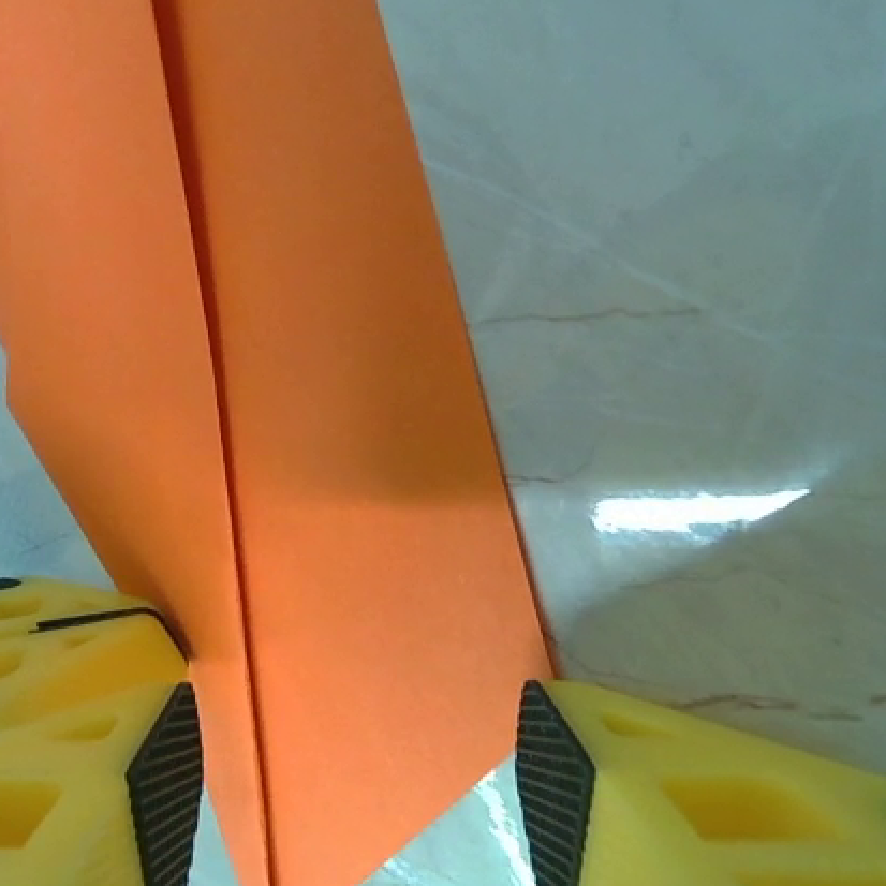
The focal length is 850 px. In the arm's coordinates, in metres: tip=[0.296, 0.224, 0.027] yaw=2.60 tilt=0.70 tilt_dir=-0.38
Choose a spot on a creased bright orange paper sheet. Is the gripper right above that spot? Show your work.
Creased bright orange paper sheet: at (380, 586)
Spot straight below the gripper: (441, 636)
Offset right in the image: about -0.009 m
Offset up in the image: about 0.003 m
Image right, in the arm's axes = (cos(yaw), sin(yaw)) = (cos(2.60), sin(2.60)) = (-0.857, 0.516)
Image up, in the arm's axes = (-sin(yaw), cos(yaw)) = (-0.516, -0.857)
Move = offset right * image right + offset up * image up = -0.009 * (-0.857, 0.516) + 0.003 * (-0.516, -0.857) = (0.006, -0.007) m
Goal = tip + move = (0.296, 0.224) + (0.006, -0.007) = (0.302, 0.217) m
Distance to move = sqrt(0.006^2 + (-0.007)^2) = 0.009 m
Lined up (within 0.02 m)? 0.009 < 0.02, so yes
